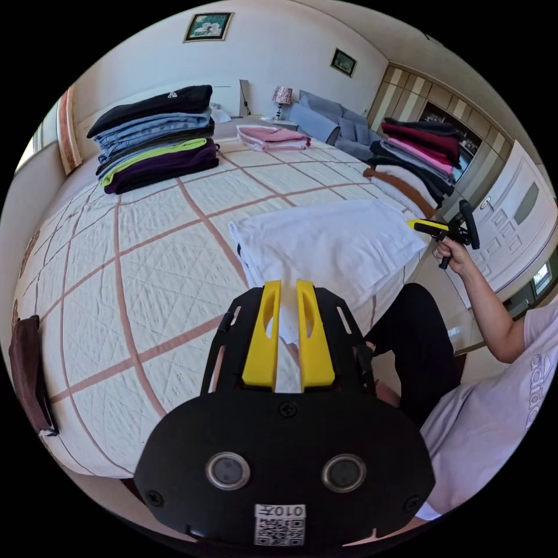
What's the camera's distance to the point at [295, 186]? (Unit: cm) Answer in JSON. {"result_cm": 38.2}
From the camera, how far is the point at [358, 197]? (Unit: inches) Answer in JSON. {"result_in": 16.9}
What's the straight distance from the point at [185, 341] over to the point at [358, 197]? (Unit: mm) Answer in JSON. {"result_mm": 553}
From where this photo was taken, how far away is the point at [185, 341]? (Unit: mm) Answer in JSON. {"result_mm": 165}
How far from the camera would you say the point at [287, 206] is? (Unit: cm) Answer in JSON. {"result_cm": 32.0}
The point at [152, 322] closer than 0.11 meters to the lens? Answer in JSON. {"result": false}
